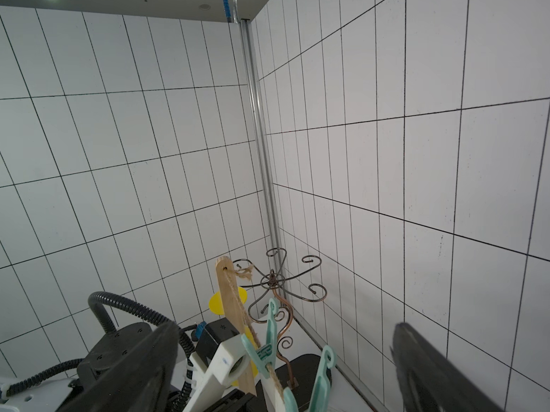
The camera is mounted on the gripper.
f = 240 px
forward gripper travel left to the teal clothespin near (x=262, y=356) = 0.073 meters
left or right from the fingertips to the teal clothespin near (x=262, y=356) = left
